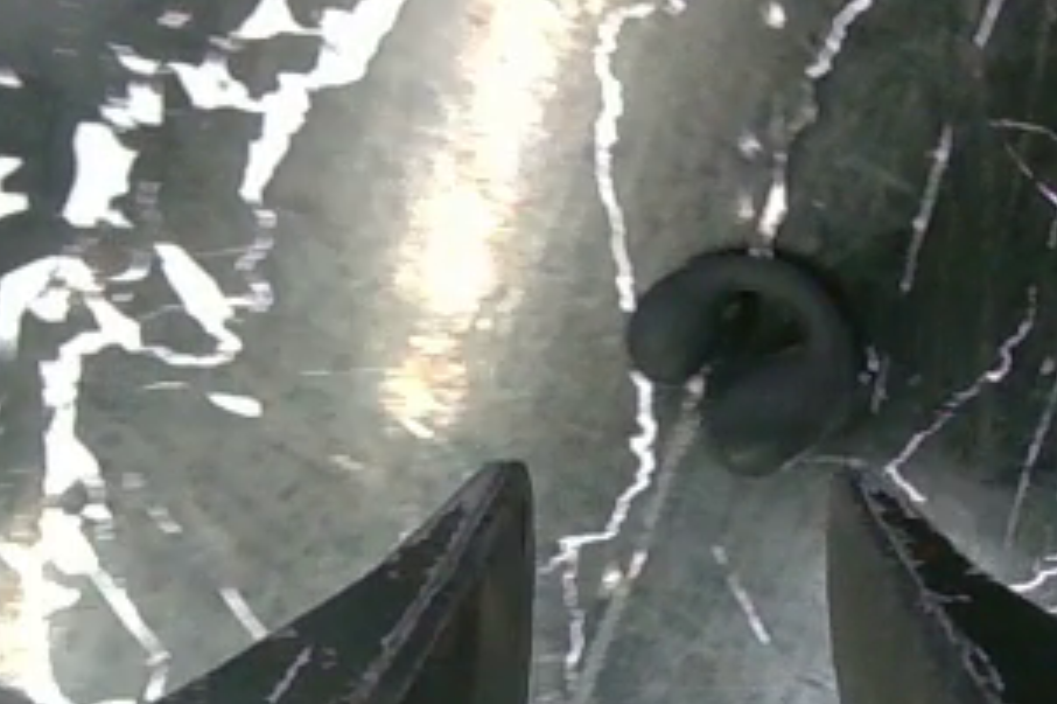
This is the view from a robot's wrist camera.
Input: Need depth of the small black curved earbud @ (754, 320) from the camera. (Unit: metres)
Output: 0.166 m
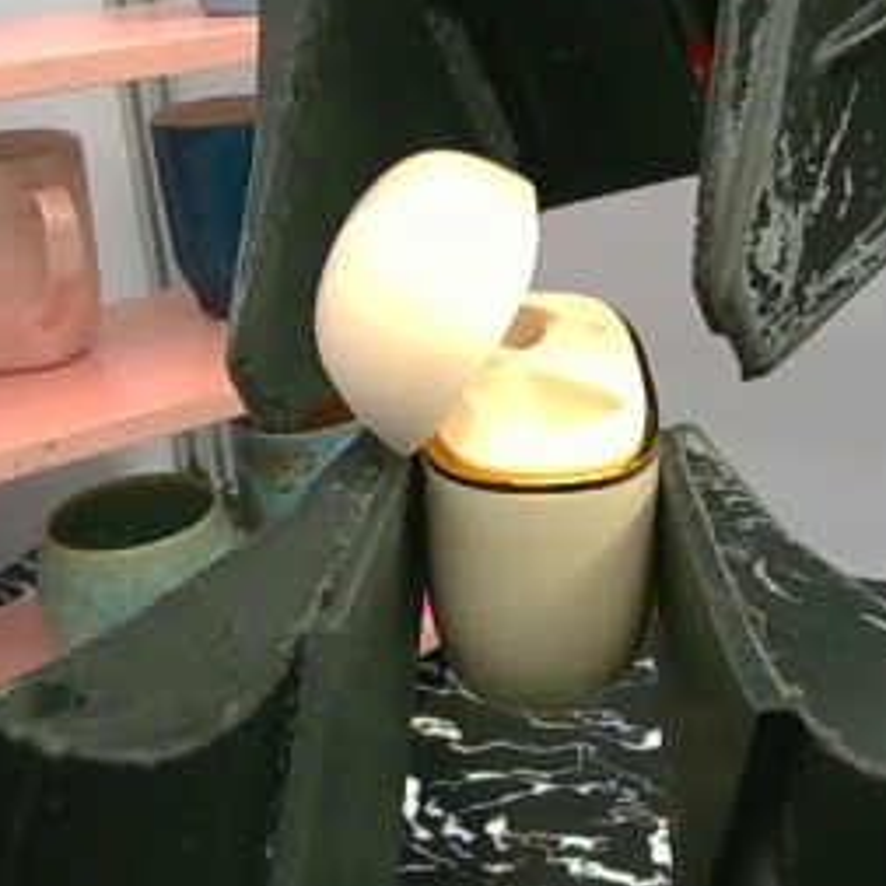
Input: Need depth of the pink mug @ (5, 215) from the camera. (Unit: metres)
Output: 0.646 m
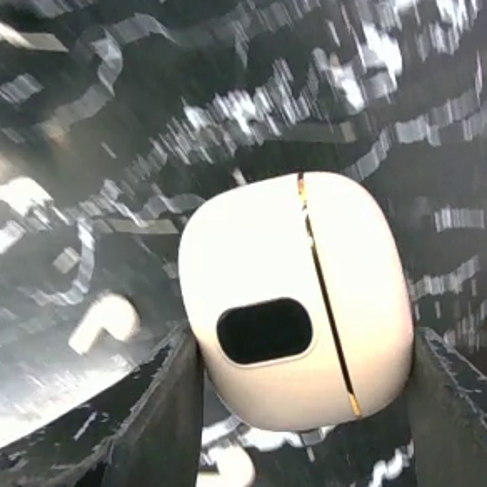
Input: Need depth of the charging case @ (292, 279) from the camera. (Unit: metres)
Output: 0.124 m
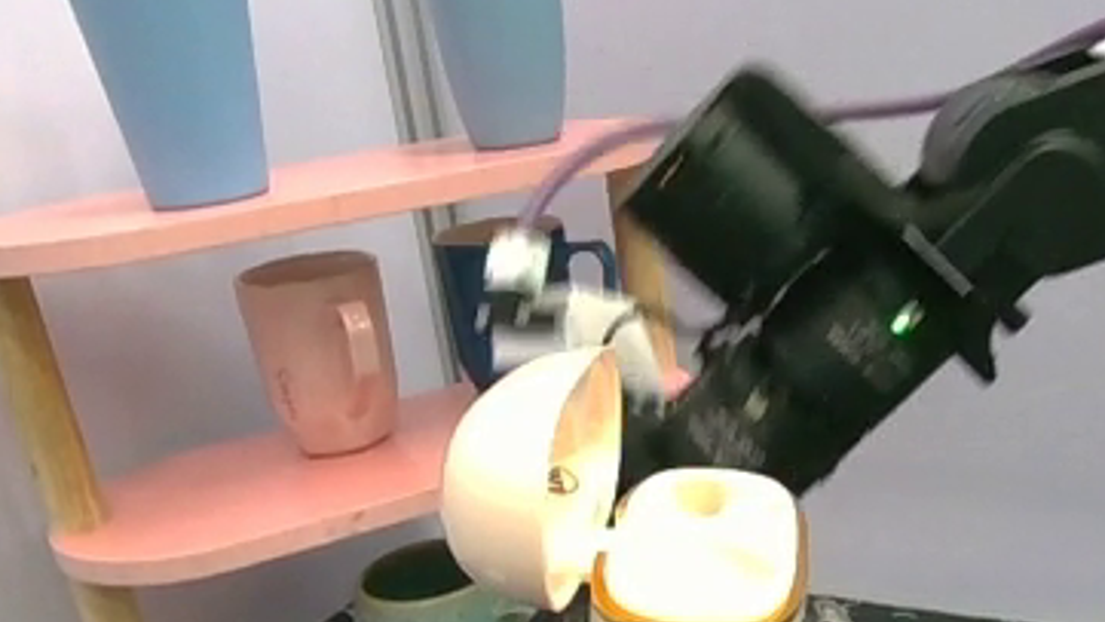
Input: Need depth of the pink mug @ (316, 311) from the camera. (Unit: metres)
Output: 0.678 m
